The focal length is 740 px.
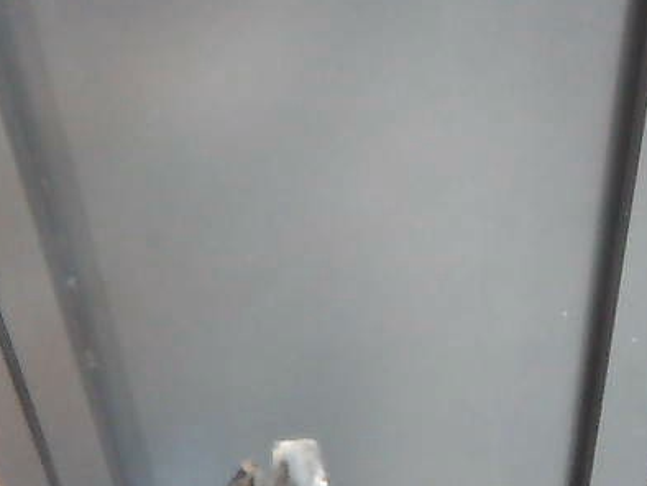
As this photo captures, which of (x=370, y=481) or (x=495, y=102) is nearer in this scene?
(x=495, y=102)

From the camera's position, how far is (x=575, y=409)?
1.035 ft

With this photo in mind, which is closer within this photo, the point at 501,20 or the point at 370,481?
the point at 501,20

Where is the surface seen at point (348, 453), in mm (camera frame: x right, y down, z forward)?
(11, 91, 331)

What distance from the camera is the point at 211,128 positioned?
0.813 feet

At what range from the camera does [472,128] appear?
251 mm

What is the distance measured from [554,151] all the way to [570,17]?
4.7 centimetres

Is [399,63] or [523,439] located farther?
[523,439]

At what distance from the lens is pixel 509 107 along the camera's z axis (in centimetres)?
24.6

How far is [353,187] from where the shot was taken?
10.31 inches

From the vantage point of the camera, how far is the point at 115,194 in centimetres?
26.0

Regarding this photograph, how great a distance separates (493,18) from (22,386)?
0.742 feet

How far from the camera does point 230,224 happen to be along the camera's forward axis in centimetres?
26.9

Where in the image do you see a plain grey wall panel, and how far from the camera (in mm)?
(347, 158), 256 mm

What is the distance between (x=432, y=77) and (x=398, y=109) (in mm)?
15

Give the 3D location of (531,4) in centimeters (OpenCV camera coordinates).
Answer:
(6.5, -7.5, 22.7)

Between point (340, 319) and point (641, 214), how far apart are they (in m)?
0.116

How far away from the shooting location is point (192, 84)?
9.41 inches
